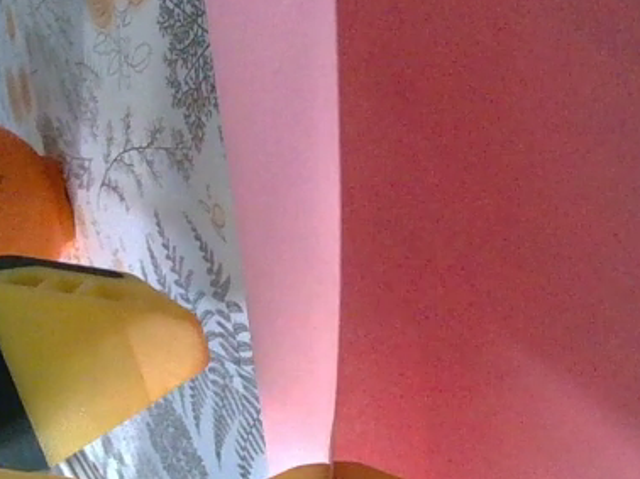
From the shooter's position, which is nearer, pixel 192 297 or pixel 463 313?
pixel 463 313

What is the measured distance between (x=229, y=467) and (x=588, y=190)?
192 mm

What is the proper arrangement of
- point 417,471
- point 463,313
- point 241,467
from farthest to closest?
point 241,467, point 417,471, point 463,313

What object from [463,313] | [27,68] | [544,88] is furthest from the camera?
[27,68]

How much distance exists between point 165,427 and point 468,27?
0.255 m

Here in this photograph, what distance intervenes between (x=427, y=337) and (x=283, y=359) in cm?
6.4

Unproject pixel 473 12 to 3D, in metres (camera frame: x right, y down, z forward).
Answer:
(0.024, -0.036, 0.105)

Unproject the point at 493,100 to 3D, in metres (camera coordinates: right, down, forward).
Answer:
(0.028, -0.022, 0.106)

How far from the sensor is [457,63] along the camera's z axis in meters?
0.110

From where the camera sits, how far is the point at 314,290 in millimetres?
164

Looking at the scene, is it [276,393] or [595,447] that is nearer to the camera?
[595,447]

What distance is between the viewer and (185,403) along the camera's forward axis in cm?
27.3

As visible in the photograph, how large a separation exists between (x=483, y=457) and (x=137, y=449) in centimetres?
28.3

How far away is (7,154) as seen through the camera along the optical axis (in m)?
0.338

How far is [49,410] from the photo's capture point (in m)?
0.182

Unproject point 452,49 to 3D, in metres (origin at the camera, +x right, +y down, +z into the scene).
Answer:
(0.022, -0.032, 0.111)

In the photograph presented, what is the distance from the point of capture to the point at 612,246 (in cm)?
9.4

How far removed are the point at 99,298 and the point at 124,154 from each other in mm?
108

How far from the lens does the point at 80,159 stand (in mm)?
327

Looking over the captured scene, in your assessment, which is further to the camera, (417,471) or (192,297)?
(192,297)

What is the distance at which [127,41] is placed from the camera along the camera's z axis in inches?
9.29

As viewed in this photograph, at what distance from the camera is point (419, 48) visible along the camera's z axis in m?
0.117

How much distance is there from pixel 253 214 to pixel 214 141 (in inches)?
1.12
